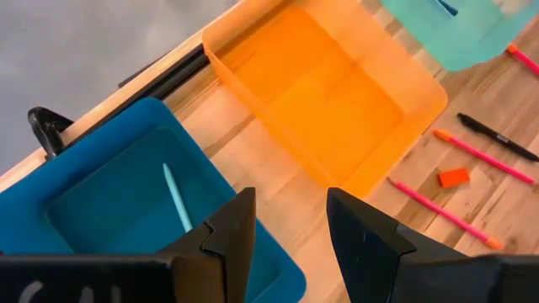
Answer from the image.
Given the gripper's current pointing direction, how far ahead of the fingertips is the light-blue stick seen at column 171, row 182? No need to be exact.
20 cm

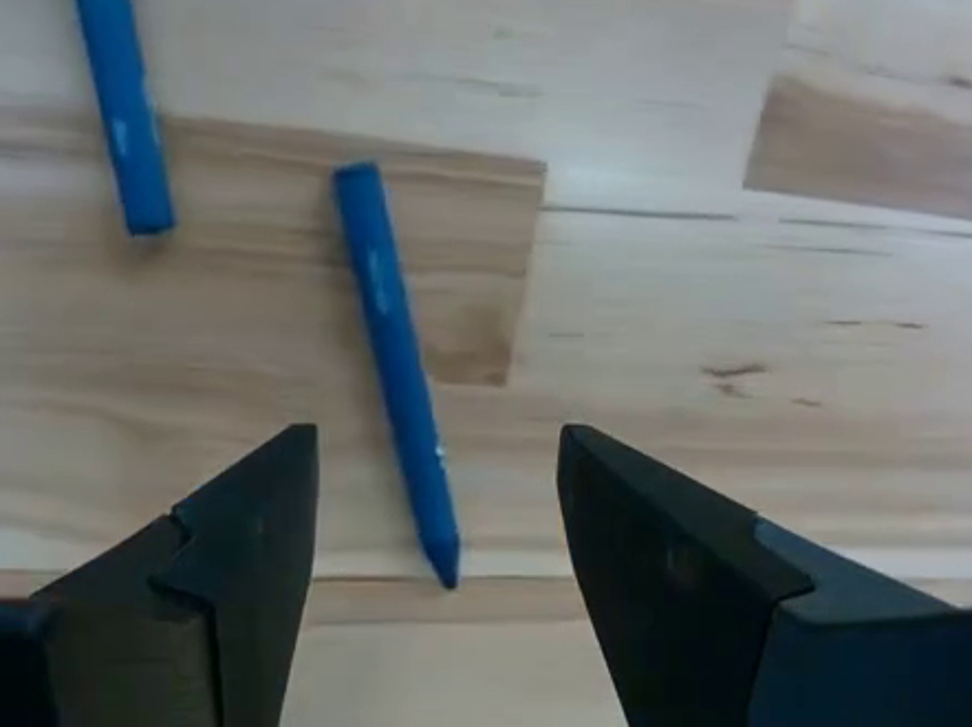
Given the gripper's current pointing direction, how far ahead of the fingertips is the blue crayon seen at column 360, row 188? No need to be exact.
3 cm

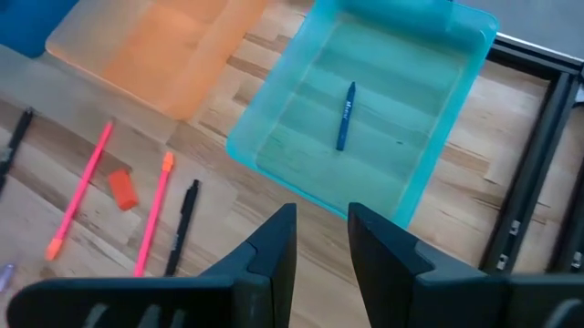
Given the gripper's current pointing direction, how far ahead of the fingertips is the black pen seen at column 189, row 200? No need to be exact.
21 cm

